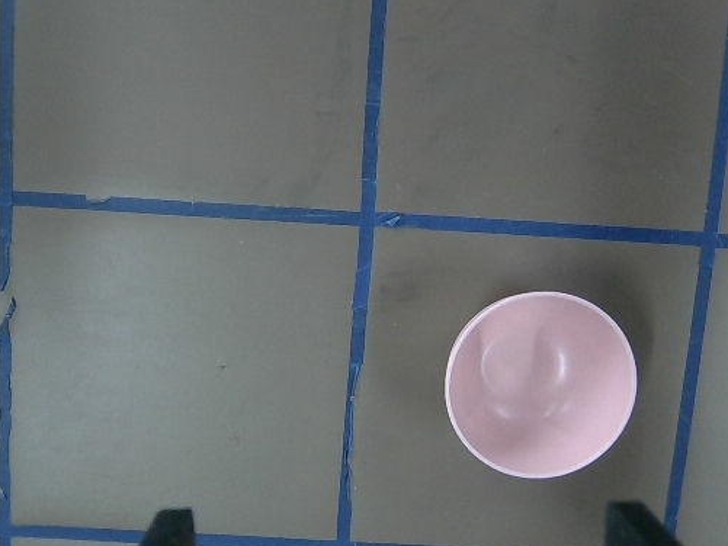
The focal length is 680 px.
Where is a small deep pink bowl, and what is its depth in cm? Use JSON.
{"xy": [541, 369], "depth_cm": 46.9}
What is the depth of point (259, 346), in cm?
46.7
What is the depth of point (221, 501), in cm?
48.2
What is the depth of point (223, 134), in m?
0.448
